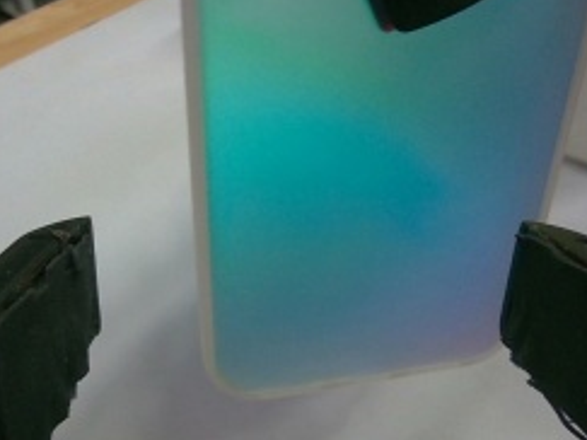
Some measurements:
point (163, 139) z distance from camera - 310 mm
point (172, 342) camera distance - 217 mm
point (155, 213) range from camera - 267 mm
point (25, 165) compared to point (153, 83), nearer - point (25, 165)
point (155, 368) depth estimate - 208 mm
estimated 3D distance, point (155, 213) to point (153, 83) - 123 mm
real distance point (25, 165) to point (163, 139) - 79 mm
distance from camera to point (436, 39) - 112 mm
